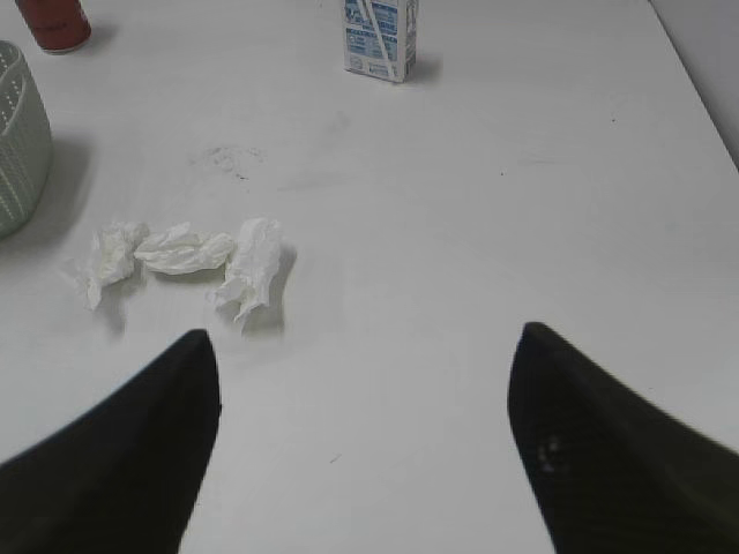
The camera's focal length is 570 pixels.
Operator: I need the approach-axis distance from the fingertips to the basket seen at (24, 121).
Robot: 33.3 centimetres
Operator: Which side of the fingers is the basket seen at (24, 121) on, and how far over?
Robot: 24.6 centimetres left
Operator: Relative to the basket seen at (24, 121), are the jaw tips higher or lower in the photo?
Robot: lower
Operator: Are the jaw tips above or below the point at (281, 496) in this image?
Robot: above
